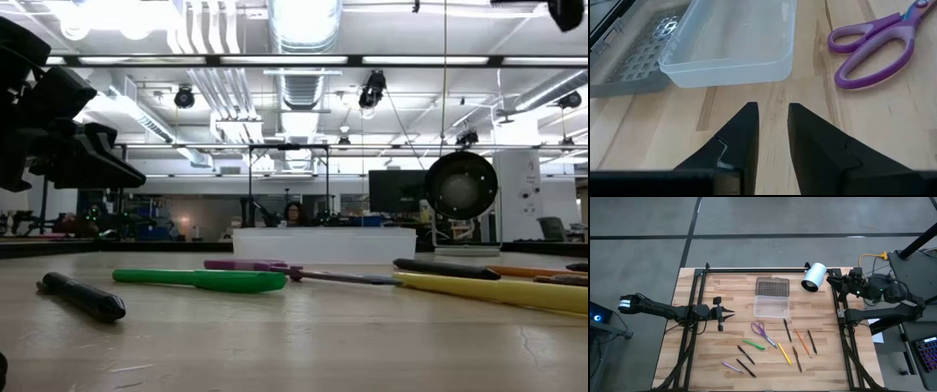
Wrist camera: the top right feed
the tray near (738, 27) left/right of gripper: Left.
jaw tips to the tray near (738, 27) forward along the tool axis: 244 millimetres.
